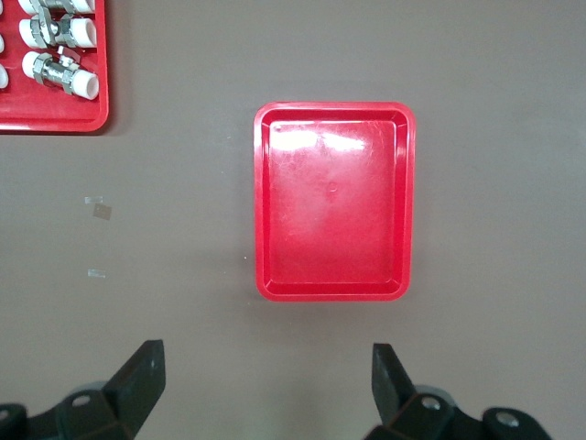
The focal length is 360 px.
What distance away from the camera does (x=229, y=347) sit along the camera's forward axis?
0.651m

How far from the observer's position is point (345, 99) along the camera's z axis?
0.600 m

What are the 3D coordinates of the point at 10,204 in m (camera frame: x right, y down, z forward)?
(-0.501, -0.029, 0.617)

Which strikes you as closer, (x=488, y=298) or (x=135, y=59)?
(x=135, y=59)

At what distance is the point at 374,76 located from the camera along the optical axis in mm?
595

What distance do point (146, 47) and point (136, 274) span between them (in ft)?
1.282

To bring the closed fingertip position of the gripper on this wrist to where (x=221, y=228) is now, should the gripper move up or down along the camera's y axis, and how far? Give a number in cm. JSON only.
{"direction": "up", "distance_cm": 4.7}

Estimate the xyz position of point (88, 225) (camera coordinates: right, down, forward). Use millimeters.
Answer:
(-366, 6, 623)

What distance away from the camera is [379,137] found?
1.989 ft

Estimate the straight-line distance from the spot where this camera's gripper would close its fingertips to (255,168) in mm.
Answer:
446

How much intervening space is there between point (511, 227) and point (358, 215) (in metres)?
0.275

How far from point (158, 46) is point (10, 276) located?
1.595 feet

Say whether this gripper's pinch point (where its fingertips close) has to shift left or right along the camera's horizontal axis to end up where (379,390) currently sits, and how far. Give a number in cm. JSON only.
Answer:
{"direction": "right", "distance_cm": 4.3}

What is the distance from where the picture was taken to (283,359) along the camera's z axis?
654mm

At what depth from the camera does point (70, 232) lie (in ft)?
2.047

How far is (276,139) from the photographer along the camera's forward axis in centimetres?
60.6

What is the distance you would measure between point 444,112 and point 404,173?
0.129 meters

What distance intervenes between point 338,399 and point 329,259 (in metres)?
0.269

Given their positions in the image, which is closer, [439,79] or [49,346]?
[439,79]

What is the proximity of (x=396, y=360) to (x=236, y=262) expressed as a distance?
20.60 inches

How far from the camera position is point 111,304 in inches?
25.19

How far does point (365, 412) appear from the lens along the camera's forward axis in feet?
2.188

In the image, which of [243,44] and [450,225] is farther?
[450,225]

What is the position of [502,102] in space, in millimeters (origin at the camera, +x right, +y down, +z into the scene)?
(354, -204, 601)

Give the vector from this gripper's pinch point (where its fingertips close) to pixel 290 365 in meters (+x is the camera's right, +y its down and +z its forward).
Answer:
(0.002, 0.207, 0.492)
